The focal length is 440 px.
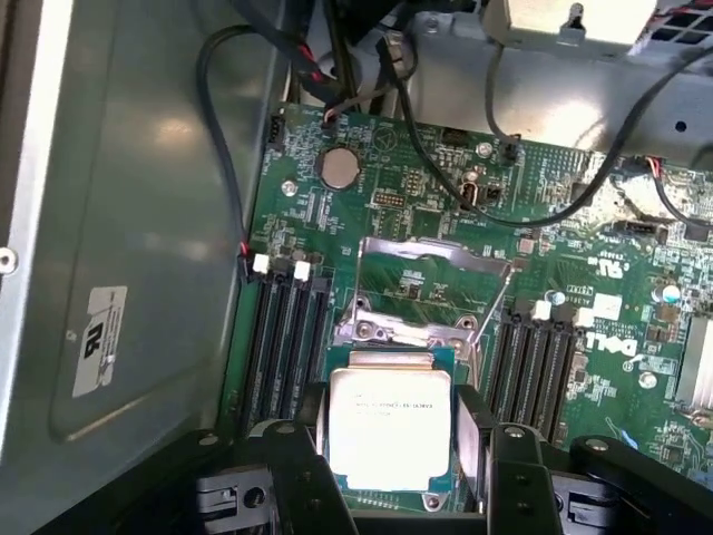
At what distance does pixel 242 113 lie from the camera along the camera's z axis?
19.8 centimetres

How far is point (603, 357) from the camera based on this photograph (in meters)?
0.221

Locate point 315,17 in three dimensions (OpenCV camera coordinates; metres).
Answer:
(-0.022, -0.143, 0.244)

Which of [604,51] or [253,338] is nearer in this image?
[604,51]

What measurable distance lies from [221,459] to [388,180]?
16.5 cm

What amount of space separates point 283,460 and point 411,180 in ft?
0.550

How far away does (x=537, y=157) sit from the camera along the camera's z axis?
0.221 metres

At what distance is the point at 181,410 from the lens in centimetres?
19.3

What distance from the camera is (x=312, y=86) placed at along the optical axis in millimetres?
203

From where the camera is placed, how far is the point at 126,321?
136 mm

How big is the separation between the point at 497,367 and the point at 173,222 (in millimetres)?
165

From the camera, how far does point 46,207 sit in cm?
8.3

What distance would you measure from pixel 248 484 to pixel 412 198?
0.164 metres

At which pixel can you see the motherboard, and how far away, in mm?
(368, 190), 228 mm

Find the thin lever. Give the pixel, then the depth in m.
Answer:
(490, 312), 0.218 m

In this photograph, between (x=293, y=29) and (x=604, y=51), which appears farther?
(x=293, y=29)

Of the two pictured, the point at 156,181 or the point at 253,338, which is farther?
the point at 253,338

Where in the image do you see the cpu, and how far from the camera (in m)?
[391,429], 0.138 m

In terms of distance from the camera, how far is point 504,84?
0.236 meters

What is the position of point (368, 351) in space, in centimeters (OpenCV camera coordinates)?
(0.4, 2.7, 15.1)

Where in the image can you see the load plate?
[438, 252]
